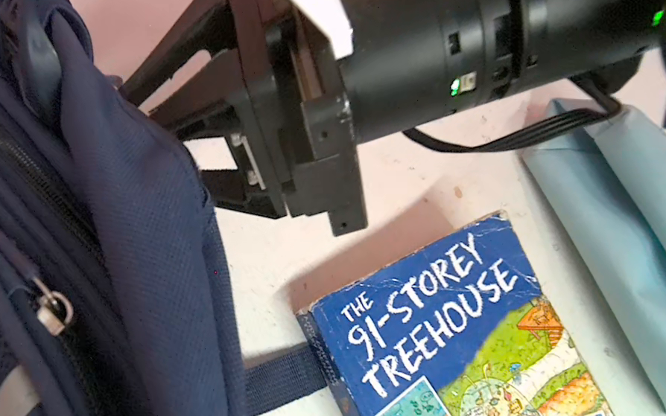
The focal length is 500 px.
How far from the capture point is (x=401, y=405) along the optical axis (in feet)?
0.908

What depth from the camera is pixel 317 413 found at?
28.2cm

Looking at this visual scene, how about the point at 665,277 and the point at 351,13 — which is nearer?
the point at 351,13

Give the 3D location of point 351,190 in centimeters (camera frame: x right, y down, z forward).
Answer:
(0.4, -0.5, 17.9)

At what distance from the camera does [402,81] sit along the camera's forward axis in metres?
0.183

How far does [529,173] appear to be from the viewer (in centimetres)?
40.9

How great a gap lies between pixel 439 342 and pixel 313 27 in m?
0.190

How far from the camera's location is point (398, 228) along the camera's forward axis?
34.9cm

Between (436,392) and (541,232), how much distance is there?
6.11 inches

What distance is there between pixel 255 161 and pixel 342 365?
13.6 cm

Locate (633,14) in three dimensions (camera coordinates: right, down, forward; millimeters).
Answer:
(86, -54, 187)

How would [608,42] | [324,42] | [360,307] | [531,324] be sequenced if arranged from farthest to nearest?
[531,324] > [360,307] > [608,42] > [324,42]

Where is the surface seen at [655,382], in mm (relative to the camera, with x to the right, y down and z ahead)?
(190, 104, 367)

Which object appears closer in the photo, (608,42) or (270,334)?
(608,42)

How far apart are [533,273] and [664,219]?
10.1cm

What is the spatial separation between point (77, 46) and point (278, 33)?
66 mm

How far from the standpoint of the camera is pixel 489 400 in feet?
0.965

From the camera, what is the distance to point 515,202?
1.294 ft

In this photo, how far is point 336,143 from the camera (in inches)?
6.39

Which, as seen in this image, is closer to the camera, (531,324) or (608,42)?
(608,42)

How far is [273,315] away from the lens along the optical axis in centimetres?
29.3

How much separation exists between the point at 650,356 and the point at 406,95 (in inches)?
10.62

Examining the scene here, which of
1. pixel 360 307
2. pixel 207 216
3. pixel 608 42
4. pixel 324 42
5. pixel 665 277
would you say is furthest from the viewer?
pixel 665 277
